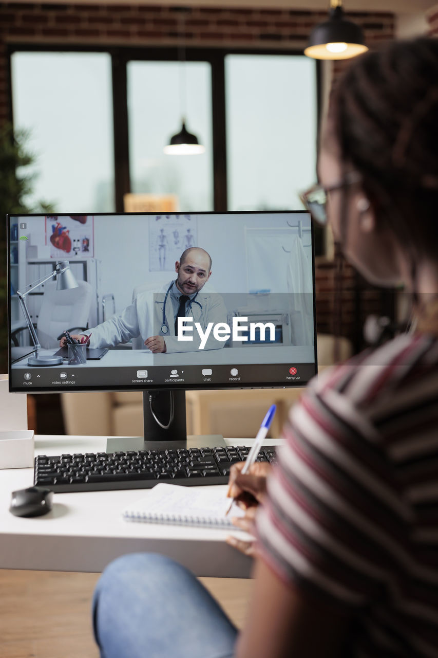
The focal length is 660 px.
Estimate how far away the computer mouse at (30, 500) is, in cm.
94.6
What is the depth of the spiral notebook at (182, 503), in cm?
93.6
